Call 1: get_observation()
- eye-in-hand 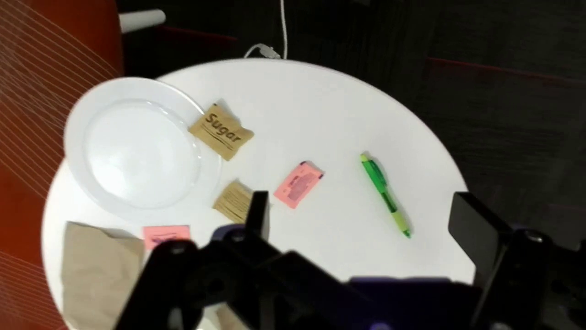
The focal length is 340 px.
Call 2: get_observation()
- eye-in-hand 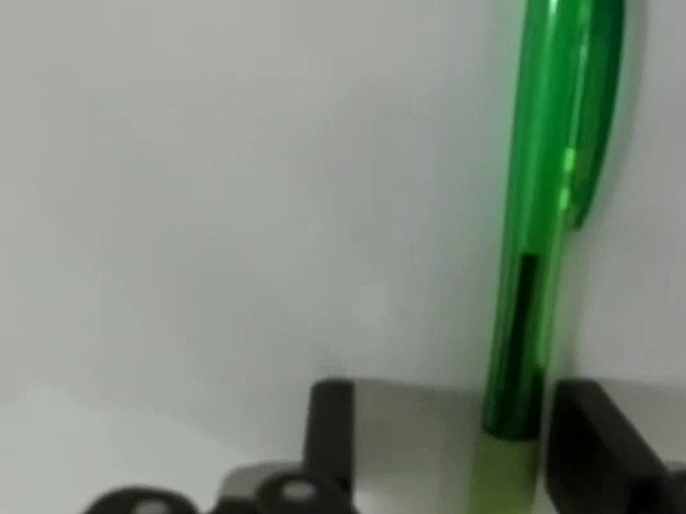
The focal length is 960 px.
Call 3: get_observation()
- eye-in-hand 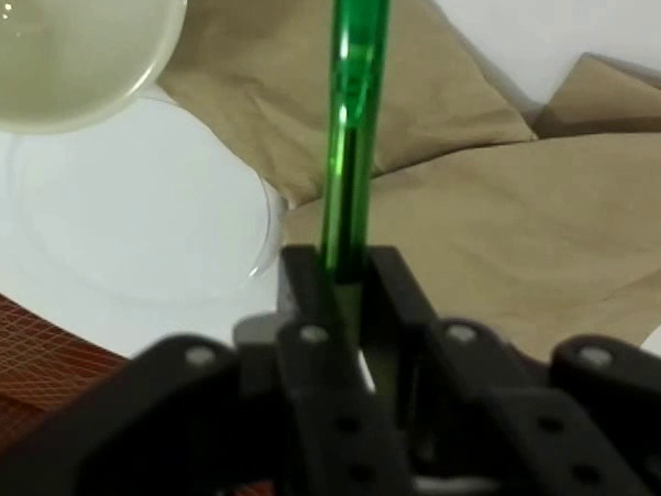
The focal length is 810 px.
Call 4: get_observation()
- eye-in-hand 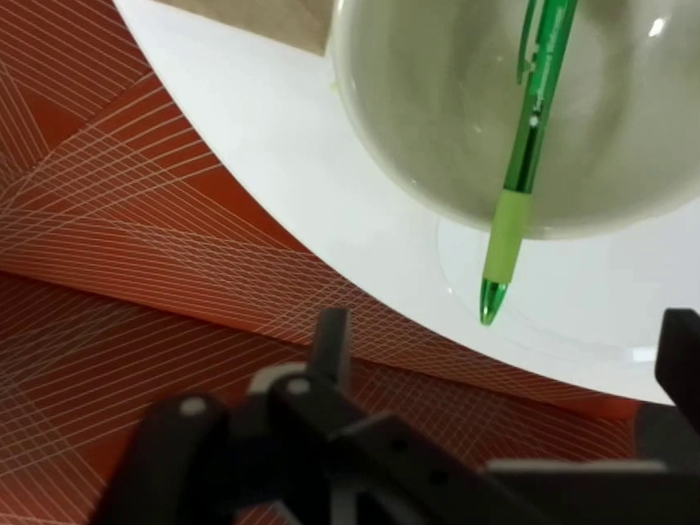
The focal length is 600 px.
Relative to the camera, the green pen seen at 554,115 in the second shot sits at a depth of 0.148 m.
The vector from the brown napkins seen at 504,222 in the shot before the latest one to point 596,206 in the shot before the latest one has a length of 0.038 m.
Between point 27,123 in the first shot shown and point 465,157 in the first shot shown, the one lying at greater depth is point 465,157 in the first shot shown.
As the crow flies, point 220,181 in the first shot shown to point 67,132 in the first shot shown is 0.187 m.
